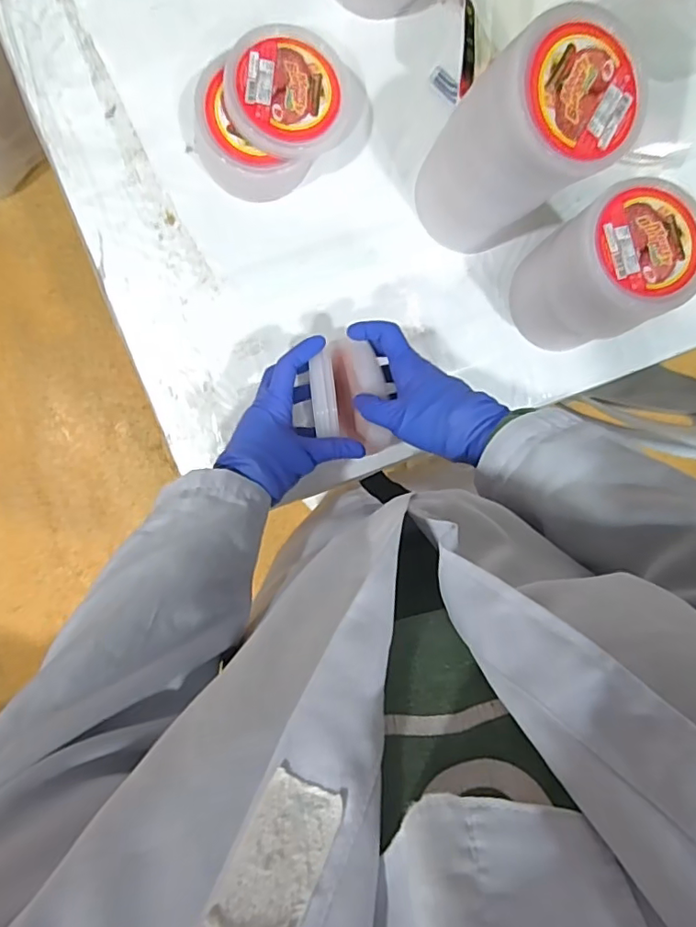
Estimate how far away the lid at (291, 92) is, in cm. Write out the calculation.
Edges: (290, 25), (290, 159)
Physical span ~ 12.7 cm
Span in the image = 159 - 25 = 134 px
Focal length ~ 550 px
Depth = focal length * physical span / span in the image = 550 * 12.7 / 134 = 52.1 cm
